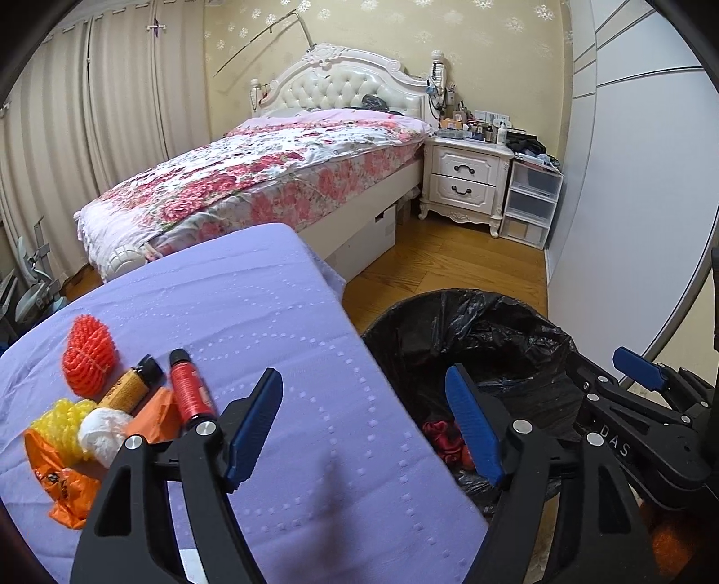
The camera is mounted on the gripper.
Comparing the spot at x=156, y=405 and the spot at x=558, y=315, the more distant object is the spot at x=558, y=315.
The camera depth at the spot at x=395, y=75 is 149.2 cm.
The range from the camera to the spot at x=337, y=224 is 99.8 cm.
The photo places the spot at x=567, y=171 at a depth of 114.1 cm.
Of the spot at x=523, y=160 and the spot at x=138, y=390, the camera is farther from the spot at x=523, y=160.
